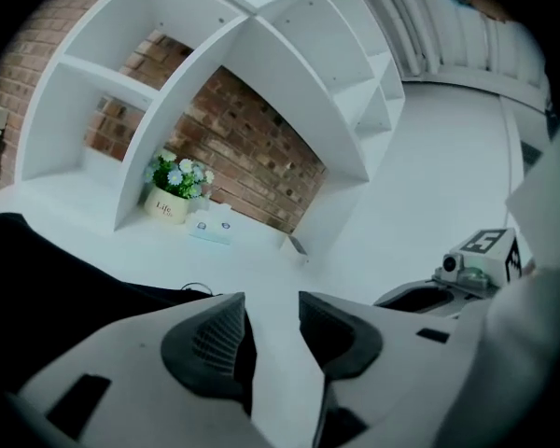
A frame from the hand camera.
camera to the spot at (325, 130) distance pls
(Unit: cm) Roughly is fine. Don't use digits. Forty-three centimetres
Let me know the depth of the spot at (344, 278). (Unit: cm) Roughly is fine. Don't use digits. Fifty-five centimetres
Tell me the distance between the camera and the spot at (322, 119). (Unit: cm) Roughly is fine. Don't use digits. Thirty-eight centimetres
